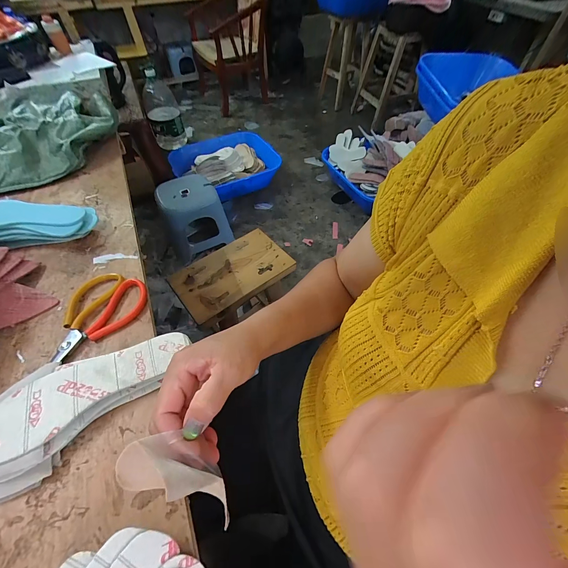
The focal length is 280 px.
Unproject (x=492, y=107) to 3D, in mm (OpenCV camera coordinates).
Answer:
(137, -116, 181)

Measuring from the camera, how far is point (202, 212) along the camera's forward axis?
1242 mm

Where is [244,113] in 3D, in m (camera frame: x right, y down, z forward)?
(-0.351, -1.517, 2.444)

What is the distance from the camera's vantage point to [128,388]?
1.052 feet

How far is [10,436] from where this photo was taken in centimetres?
28.3

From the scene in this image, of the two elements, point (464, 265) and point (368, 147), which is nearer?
point (464, 265)

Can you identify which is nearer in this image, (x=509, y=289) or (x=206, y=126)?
(x=509, y=289)

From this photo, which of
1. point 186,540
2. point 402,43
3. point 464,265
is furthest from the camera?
point 402,43

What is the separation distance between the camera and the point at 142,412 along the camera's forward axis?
32.3 centimetres

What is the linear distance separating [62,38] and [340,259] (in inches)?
48.83

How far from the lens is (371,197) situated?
1.514 metres

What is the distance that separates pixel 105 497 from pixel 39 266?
14.79 inches

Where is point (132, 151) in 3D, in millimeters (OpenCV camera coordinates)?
(-776, -677, 1409)

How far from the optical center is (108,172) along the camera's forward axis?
0.619 meters

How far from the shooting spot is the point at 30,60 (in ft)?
2.809

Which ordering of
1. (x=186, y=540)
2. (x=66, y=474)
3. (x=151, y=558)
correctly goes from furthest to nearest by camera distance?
(x=66, y=474)
(x=186, y=540)
(x=151, y=558)

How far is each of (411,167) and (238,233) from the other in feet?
4.502

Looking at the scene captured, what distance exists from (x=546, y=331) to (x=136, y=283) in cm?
46.6

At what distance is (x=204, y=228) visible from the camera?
1.351 meters

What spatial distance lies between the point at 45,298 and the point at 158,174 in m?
1.347

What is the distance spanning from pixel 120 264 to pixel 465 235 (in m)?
0.483

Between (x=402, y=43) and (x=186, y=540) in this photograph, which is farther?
(x=402, y=43)

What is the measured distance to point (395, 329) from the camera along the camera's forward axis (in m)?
0.218
